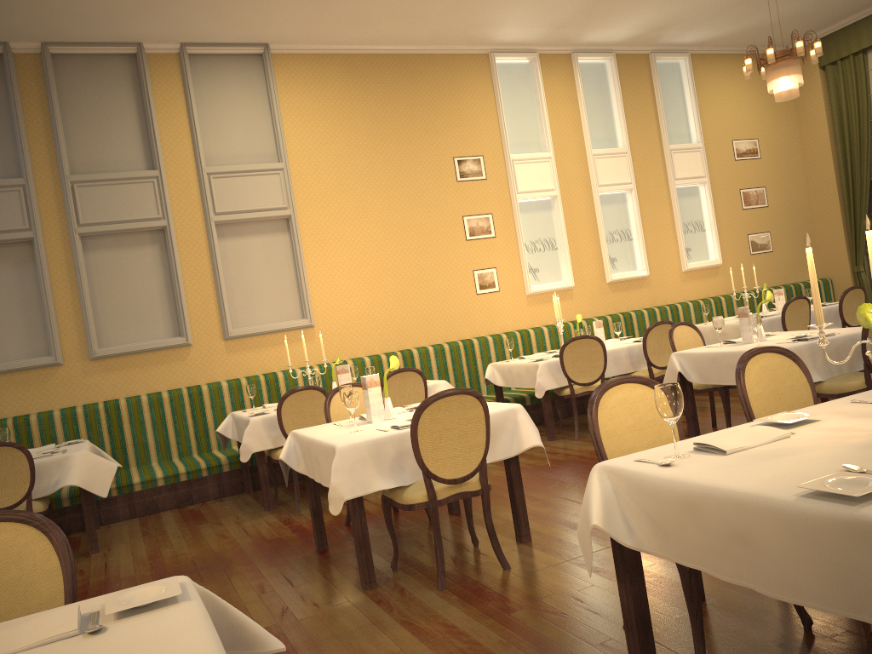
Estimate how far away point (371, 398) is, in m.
4.469
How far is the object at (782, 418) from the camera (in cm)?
258.5
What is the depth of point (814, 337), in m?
5.290
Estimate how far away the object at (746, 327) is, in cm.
573.7
